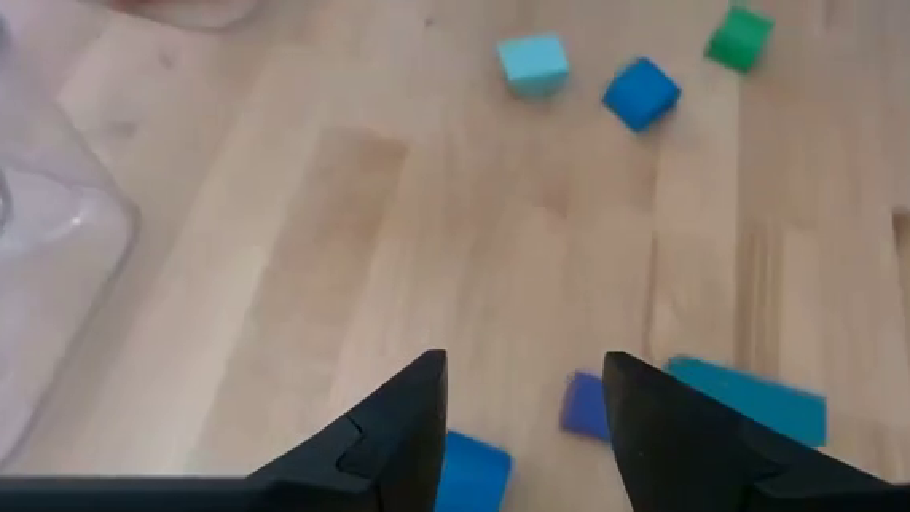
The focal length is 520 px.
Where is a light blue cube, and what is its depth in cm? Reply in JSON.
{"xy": [531, 55], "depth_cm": 29.5}
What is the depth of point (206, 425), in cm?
22.2
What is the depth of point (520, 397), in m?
0.238
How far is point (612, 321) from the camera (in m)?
0.256
